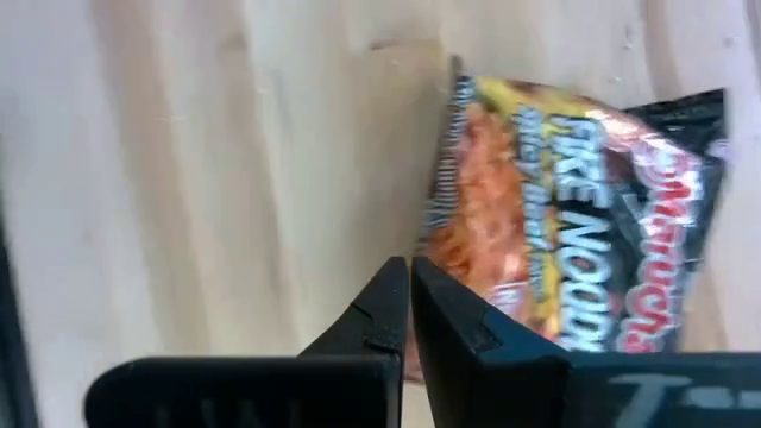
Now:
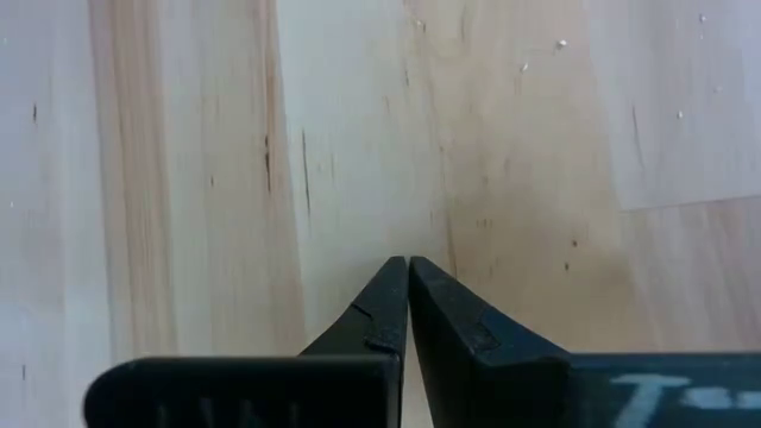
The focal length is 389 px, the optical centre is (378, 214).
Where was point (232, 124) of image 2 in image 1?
[245, 244]
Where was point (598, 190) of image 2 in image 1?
hidden
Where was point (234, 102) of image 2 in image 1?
[246, 229]
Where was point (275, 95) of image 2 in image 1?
[274, 225]
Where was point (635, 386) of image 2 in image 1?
on the gripper
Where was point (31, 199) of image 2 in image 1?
[92, 296]
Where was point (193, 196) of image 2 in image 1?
[221, 293]
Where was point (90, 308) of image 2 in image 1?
hidden
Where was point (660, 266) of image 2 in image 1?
hidden
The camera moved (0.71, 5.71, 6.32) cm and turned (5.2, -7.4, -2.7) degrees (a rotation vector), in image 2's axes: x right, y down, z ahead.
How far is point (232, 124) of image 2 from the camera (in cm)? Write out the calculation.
Match in image 1: (245, 244)
Lens distortion: small
With the camera's turn undone = (245, 244) rotated by (-5.2, 7.4, 2.7) degrees = (296, 273)
Disparity in y = 273 − 124 = 149 px
Pixels from centre = 273 − 214 = 59 px
Depth = (focal length × move down − pixels from centre × move ahead) / disparity = (389 × 5.71 − 59 × 6.32) / 149 = (2221.19 − 372.88) / 149 = 1848.31 / 149 = 12.4 cm
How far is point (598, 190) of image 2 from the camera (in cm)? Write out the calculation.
Match in image 1: hidden, so can't triangulate
Estimated depth ≈ 10.1 cm
